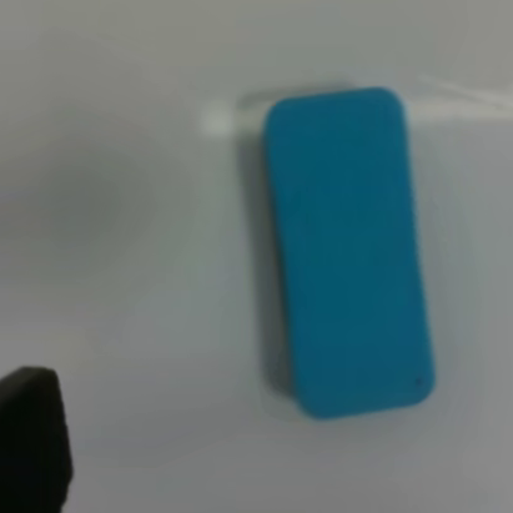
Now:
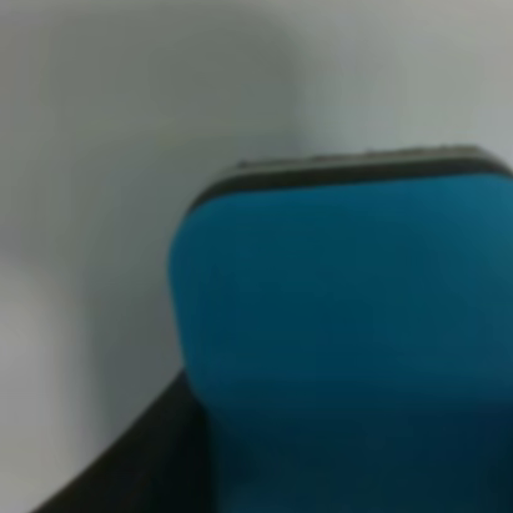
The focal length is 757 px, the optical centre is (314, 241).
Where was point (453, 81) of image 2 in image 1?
out of view
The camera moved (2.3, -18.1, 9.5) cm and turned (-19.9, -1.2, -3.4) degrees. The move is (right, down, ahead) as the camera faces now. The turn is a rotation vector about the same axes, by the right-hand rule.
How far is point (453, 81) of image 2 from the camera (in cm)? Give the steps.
Same point in image 1: out of view, so can't triangulate
Estimated depth ≈ 14.7 cm
